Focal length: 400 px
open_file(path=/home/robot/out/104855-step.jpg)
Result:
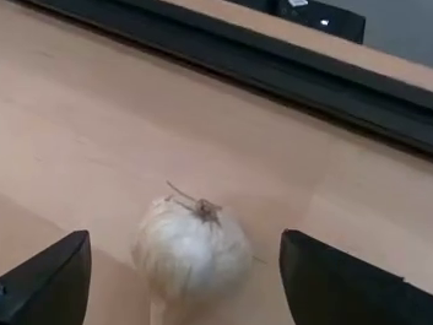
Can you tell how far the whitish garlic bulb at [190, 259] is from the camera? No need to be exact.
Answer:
approx. 15cm
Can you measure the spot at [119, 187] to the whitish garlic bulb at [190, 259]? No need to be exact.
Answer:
approx. 7cm
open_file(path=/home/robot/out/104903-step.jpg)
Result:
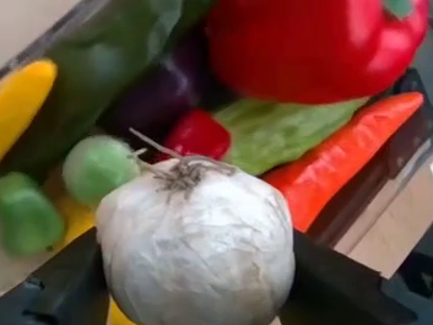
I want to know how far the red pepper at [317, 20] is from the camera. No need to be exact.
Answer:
approx. 13cm
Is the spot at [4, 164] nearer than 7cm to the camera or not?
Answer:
no
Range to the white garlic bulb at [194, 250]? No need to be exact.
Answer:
approx. 8cm
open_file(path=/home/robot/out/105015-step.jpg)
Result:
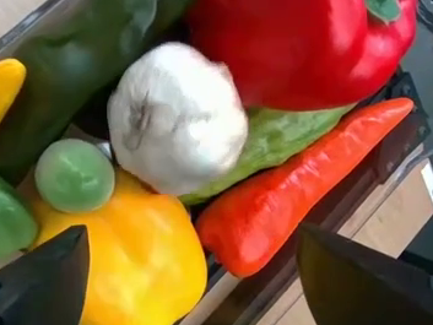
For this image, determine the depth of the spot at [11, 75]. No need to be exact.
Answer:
approx. 12cm
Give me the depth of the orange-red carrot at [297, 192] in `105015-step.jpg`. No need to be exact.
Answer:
approx. 21cm
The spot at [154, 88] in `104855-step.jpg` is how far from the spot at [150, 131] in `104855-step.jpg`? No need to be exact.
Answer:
approx. 2cm
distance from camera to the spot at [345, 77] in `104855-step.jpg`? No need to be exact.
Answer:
approx. 17cm
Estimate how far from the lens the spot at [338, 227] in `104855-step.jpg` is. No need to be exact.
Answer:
approx. 18cm
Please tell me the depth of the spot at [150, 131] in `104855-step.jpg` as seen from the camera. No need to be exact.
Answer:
approx. 20cm
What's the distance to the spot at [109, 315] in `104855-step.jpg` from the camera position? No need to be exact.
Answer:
approx. 18cm
